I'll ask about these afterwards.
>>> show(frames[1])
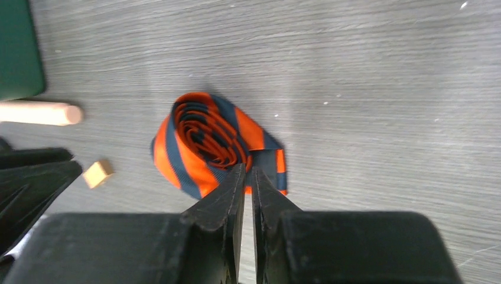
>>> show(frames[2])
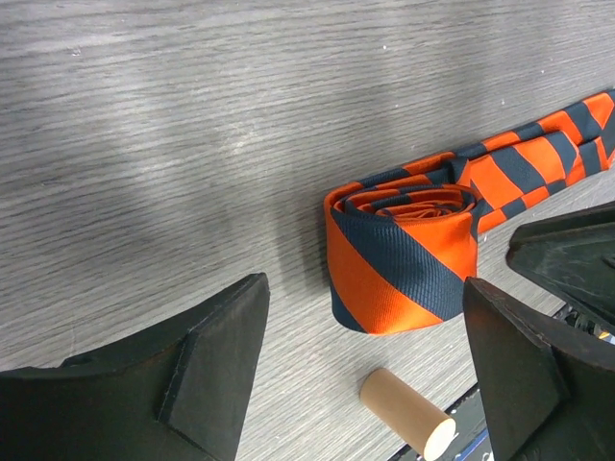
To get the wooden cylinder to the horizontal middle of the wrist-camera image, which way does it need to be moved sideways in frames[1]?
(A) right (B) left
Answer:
A
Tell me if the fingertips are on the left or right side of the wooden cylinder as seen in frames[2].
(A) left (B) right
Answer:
A
